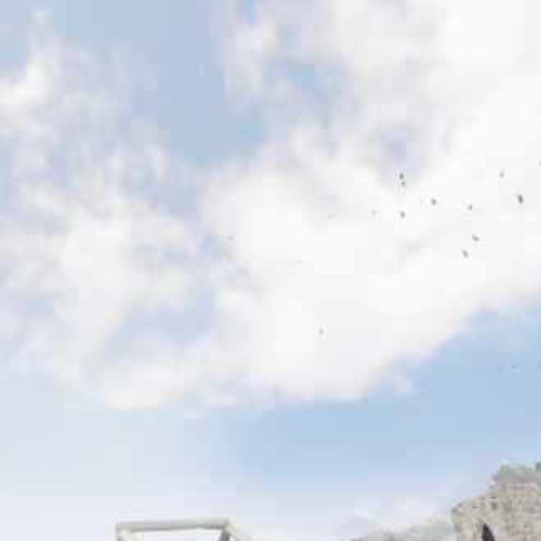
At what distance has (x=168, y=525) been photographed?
67.6ft

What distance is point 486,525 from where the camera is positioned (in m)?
31.3

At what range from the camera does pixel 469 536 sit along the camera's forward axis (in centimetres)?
3184

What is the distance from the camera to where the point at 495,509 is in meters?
30.3
